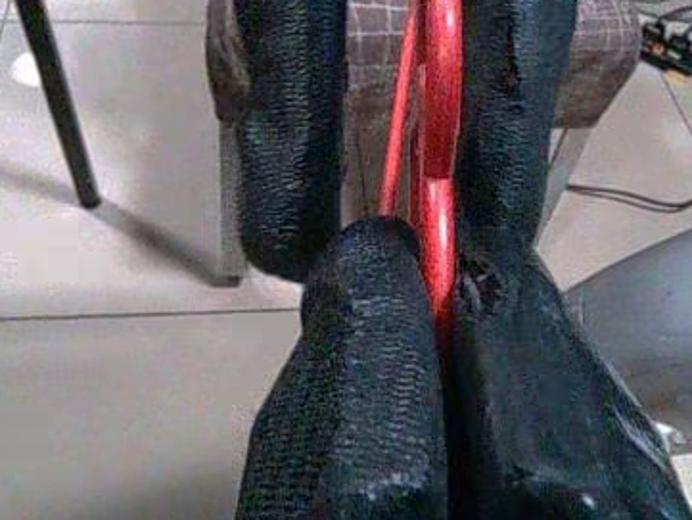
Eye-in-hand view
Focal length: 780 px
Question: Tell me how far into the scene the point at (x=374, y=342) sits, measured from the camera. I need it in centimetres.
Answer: about 6.9 cm

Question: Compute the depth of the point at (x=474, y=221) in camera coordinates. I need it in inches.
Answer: about 4.0 in

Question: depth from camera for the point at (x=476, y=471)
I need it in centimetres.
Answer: about 6.4 cm

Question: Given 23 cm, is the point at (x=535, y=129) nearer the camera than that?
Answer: yes

